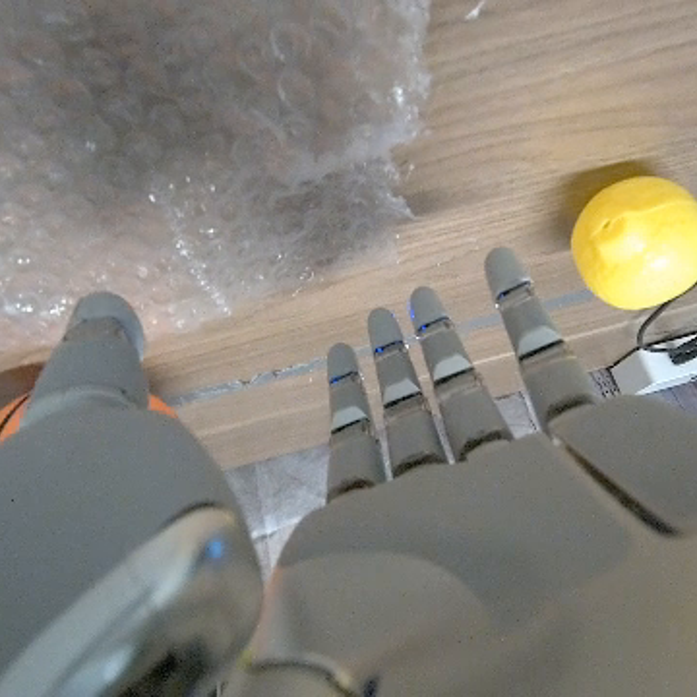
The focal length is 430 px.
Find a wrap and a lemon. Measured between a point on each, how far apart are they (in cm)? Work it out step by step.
Wrap: pixel (47, 157), depth ≈ 13.7 cm
Lemon: pixel (641, 241), depth ≈ 20.0 cm
Offset in the image plane ≈ 22.9 cm
Depth offset = 20.0 − 13.7 = 6.3 cm
Distance = √(offset in the image plane² + depth offset²) = √(22.9² + 6.3²) = 23.8 cm
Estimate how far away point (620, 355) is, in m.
0.546
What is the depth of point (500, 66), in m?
0.149
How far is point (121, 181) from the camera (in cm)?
15.0
